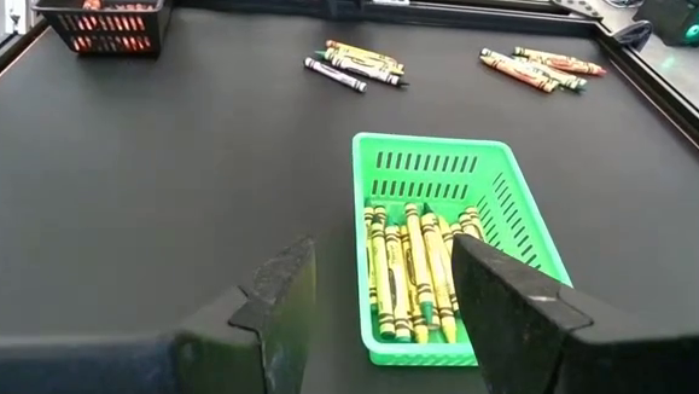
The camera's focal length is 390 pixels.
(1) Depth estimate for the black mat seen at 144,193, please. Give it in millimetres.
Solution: Roughly 294 mm from the viewpoint.
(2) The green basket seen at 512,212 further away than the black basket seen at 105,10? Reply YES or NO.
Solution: NO
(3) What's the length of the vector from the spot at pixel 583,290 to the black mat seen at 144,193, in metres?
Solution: roughly 0.326 m
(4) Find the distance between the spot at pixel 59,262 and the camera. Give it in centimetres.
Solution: I'd estimate 24.9 cm.
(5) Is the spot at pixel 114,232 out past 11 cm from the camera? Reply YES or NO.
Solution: YES
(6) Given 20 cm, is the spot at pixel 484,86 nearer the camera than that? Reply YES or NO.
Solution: NO
